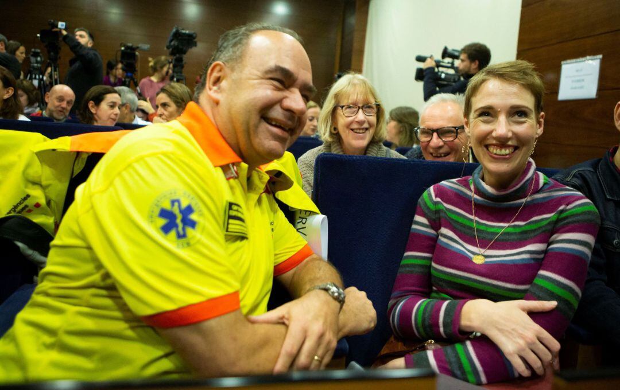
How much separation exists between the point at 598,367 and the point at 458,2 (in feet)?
19.9

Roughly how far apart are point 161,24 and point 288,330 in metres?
9.30

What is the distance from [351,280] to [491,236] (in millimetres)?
438

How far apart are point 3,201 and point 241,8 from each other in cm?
874

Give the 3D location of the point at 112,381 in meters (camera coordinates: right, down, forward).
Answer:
(-0.12, 0.11, 0.28)

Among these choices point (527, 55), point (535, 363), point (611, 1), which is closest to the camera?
point (535, 363)

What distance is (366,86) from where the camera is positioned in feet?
7.82

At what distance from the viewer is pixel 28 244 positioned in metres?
1.26

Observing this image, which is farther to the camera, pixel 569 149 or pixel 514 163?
pixel 569 149

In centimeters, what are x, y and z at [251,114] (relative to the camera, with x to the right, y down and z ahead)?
(-12, -17, 97)

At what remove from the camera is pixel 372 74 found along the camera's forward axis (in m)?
8.07

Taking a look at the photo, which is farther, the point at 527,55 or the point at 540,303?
the point at 527,55

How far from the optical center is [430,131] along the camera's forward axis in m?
2.12

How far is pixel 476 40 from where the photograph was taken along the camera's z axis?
5.19m

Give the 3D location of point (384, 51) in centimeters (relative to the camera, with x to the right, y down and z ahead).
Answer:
(122, -235, 766)

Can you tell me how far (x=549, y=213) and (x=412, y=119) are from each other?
2835 millimetres

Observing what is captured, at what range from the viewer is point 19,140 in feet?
4.66

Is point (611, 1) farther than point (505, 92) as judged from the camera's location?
Yes

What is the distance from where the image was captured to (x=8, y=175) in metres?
1.39

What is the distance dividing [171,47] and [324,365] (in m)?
5.59

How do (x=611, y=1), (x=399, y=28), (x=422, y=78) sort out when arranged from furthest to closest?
(x=399, y=28) → (x=422, y=78) → (x=611, y=1)

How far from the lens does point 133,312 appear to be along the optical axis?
0.74 meters

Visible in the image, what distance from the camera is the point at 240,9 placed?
30.4 ft
